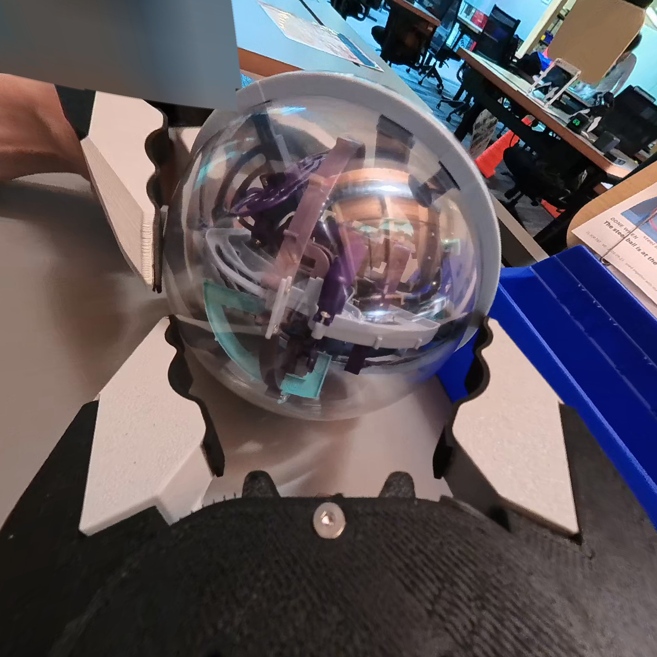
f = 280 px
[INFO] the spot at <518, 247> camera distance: 0.51 meters.
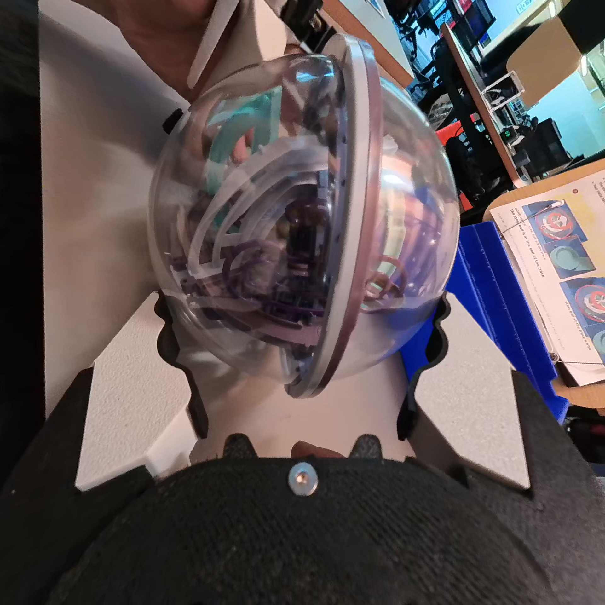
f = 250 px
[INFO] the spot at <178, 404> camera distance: 0.07 meters.
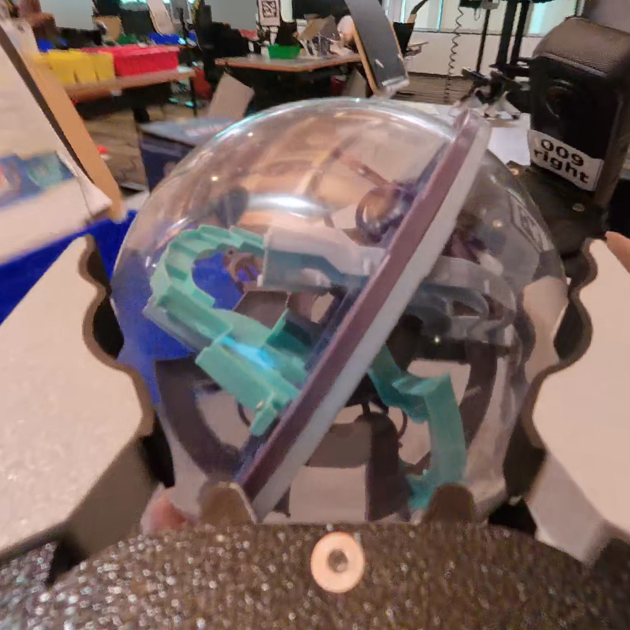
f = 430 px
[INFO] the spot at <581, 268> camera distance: 0.11 meters.
